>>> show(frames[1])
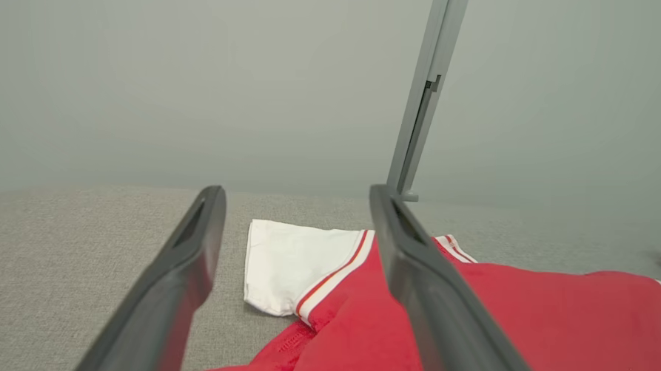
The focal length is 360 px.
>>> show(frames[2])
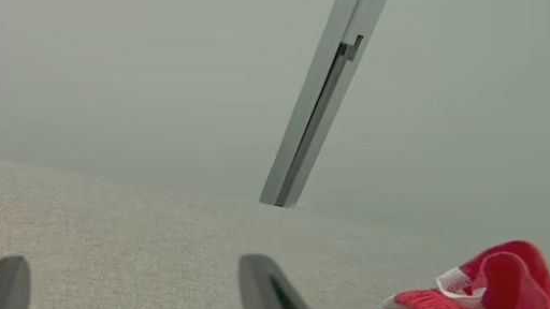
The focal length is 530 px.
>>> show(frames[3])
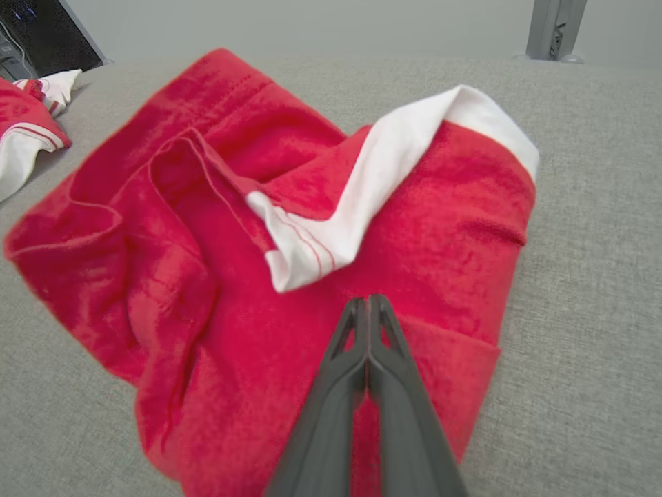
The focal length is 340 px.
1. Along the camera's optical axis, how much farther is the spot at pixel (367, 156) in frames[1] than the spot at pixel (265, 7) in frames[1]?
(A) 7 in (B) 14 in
A
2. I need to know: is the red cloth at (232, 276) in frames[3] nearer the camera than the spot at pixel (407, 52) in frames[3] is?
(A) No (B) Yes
B
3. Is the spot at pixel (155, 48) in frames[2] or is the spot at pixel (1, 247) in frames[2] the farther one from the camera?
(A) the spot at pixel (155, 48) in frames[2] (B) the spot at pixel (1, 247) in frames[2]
A
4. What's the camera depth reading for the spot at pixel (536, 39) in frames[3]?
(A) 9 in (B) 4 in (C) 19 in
C
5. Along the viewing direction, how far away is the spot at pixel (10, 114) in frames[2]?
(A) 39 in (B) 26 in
B
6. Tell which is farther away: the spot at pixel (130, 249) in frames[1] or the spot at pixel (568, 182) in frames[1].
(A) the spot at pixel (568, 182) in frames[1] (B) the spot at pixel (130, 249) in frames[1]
A
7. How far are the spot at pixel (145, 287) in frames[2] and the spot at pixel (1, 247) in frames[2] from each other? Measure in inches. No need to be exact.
4 in
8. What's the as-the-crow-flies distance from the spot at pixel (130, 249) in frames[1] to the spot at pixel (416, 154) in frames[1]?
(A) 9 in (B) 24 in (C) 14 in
B
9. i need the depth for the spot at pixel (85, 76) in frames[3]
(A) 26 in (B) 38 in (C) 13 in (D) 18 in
D
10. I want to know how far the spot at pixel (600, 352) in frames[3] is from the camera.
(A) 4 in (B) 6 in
A
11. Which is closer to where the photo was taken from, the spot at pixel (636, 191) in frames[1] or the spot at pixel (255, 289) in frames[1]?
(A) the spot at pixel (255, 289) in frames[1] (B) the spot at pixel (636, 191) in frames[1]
A
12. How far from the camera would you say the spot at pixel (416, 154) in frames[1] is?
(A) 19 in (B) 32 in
B
